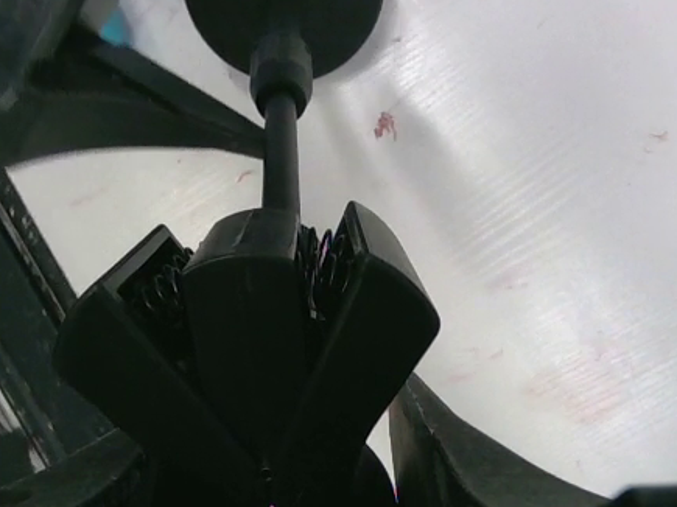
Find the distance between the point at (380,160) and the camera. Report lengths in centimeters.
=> I'd estimate 37.4 cm.
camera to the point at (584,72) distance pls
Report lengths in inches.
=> Roughly 13.9 in.
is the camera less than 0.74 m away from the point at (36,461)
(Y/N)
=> Y
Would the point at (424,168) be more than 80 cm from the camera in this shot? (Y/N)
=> N
